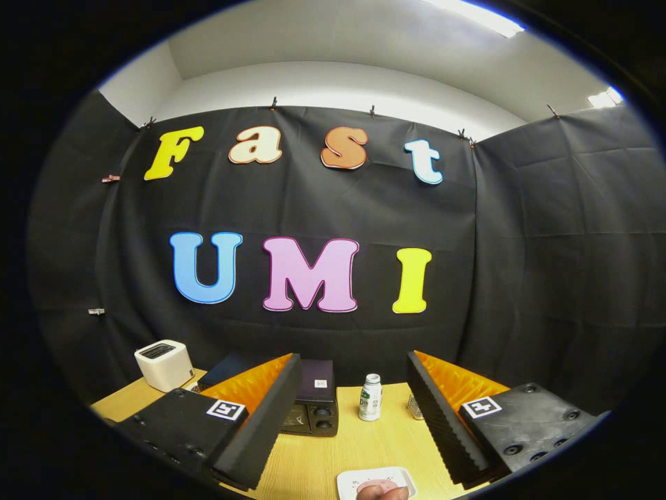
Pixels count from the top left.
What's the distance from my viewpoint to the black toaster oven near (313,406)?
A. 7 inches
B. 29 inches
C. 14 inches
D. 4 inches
C
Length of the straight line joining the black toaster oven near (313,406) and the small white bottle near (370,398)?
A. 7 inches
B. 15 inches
A
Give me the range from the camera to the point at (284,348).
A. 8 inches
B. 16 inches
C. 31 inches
C
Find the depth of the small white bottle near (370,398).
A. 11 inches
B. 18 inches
B
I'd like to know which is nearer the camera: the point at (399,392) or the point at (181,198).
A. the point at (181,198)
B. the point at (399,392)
B
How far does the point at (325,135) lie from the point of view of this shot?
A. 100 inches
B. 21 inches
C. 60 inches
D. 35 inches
D
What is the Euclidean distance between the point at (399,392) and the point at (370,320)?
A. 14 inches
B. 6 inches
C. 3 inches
A
